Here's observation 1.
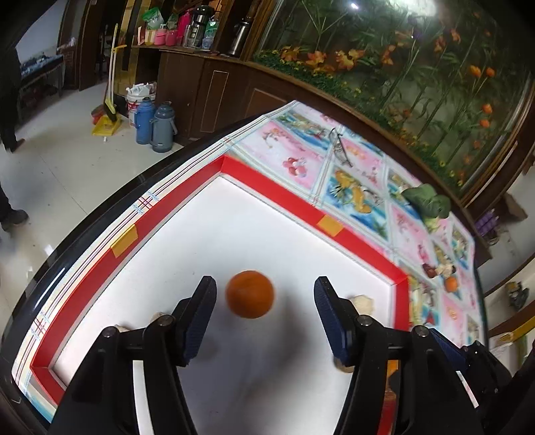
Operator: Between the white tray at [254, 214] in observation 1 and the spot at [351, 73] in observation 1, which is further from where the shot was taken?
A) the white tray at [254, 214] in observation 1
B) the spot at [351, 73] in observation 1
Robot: B
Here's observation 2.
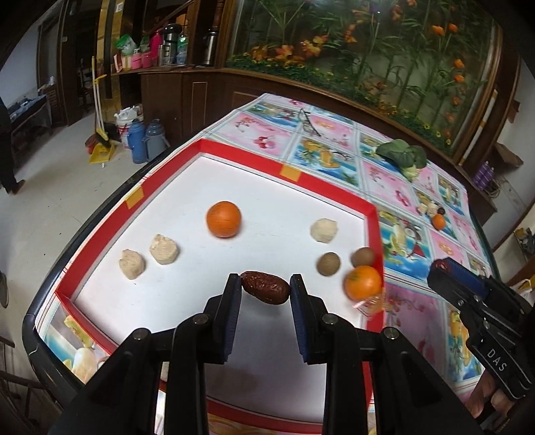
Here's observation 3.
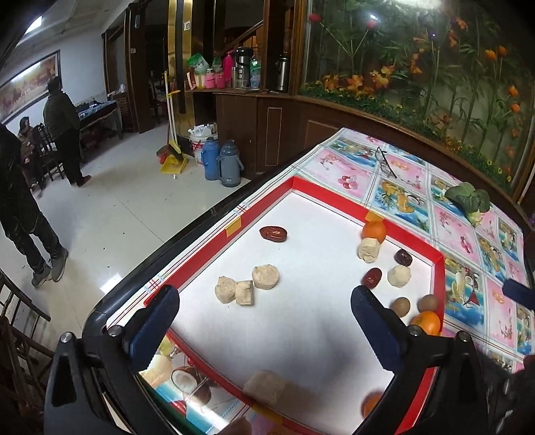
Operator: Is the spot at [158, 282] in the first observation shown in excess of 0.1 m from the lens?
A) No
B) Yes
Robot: B
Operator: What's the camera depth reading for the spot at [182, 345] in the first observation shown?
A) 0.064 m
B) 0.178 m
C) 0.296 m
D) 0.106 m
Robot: A
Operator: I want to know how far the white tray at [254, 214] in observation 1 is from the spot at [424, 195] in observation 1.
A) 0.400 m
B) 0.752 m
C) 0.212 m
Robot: A
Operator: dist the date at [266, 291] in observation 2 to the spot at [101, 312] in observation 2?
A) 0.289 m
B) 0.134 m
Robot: B
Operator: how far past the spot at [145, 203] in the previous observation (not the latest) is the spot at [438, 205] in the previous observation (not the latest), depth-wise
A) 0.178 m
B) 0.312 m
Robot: A
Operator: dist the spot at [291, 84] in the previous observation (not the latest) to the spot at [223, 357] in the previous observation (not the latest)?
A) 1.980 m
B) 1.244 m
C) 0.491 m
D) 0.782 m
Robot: B
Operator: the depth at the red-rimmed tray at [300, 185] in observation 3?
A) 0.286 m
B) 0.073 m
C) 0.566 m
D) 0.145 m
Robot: A
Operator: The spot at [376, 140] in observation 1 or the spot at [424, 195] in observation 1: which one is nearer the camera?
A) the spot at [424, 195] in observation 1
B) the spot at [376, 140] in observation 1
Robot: A
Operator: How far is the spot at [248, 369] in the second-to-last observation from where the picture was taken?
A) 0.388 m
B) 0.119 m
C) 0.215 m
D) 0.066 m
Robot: B
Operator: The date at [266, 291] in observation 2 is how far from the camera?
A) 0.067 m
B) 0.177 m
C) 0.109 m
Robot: C
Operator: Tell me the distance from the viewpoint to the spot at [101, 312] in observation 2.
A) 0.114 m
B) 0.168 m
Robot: A
